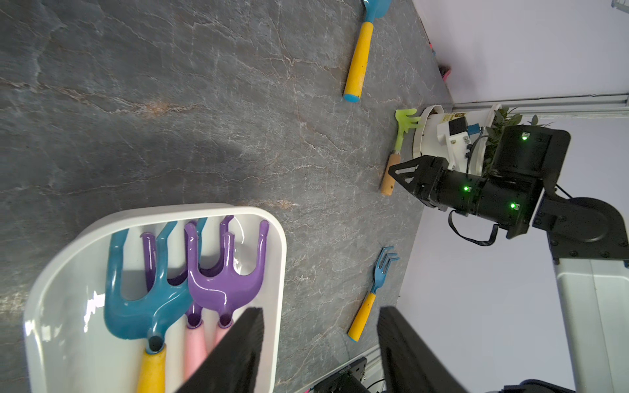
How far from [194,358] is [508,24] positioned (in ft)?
2.389

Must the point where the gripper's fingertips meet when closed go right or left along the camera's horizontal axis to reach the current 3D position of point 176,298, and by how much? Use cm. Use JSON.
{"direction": "left", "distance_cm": 13.0}

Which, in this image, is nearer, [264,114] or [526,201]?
[264,114]

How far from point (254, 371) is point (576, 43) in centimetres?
72.8

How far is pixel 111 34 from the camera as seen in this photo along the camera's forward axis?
157 mm

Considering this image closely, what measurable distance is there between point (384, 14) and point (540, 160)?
0.285 m

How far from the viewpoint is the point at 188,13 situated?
7.28 inches

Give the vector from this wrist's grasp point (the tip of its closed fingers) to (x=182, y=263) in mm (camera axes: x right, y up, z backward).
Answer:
(-131, -13, -120)

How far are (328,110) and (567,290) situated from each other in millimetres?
350

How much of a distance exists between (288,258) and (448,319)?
0.592 meters

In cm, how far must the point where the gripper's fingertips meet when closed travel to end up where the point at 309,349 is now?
37.2

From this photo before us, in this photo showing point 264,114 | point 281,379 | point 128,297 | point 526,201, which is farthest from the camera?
point 281,379

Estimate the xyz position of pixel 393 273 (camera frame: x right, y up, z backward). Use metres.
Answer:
(0.211, -0.207, -0.610)

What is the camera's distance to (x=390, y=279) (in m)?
0.600

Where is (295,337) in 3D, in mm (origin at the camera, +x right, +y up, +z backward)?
(-36, -222, -363)

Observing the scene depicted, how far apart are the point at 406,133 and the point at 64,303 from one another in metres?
0.551

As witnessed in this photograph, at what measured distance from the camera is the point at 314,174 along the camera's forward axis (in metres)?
0.323

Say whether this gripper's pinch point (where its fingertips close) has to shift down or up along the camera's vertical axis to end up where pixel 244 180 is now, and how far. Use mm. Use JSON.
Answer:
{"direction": "up", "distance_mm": 64}

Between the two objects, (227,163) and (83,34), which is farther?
(227,163)

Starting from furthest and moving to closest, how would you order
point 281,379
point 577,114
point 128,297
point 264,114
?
point 577,114 > point 281,379 > point 264,114 > point 128,297

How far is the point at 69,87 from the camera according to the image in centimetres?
14.8

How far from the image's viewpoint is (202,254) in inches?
8.94

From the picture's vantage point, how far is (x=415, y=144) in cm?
52.9

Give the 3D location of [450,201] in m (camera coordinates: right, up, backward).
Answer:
(0.198, -0.011, -0.327)

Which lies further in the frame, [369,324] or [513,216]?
[369,324]

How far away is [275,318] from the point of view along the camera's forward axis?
23.5 cm

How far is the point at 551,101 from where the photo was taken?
1.906ft
